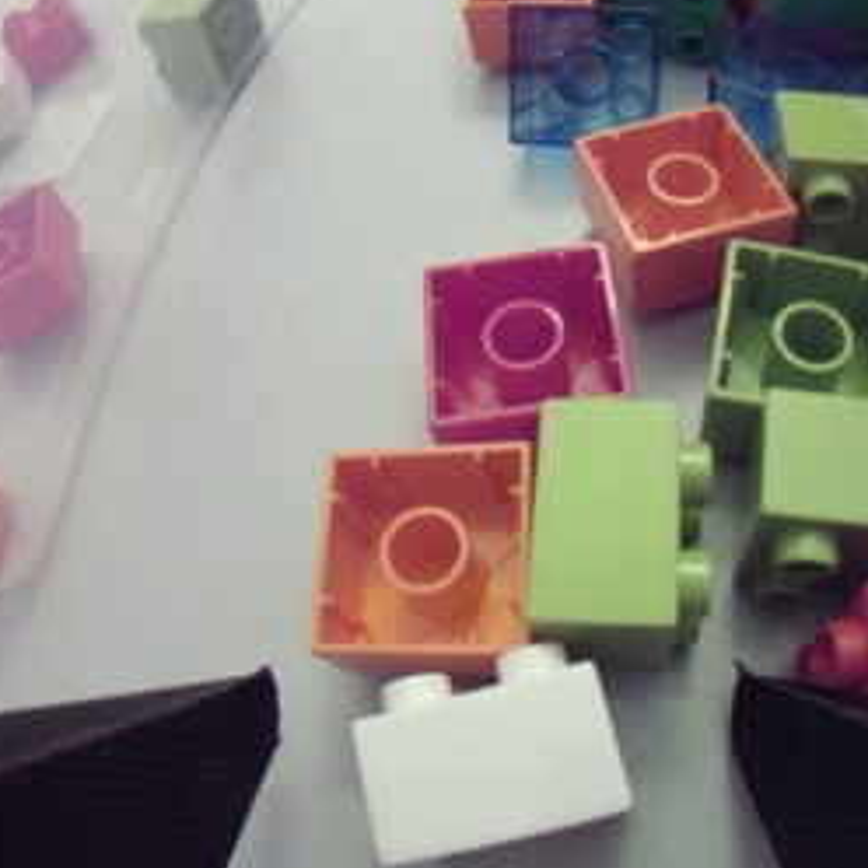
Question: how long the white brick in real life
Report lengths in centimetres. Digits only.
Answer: 3.2

